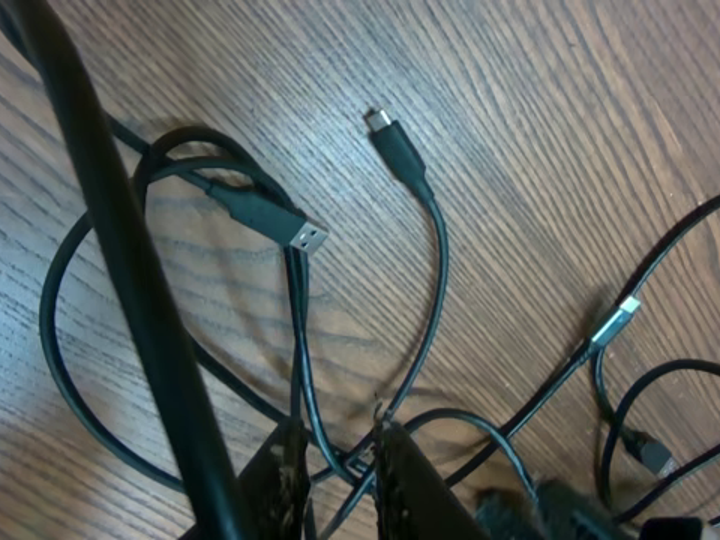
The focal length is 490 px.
From the viewpoint of this shot, is the small plug seen at (383, 123) under 5 inches away?
No
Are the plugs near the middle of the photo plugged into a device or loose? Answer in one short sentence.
They are loose and not plugged into any device.
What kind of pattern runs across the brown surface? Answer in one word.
Woodgrain
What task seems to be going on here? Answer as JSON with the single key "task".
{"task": "handling or untangling cables"}
What's the z-distance of pixel (240, 107) from the camera?
The camera is 7.0 inches from pixel (240, 107).
Guess how far the silvery plug seen at (617, 318) is from the lens.
Looks like 9.9 inches.
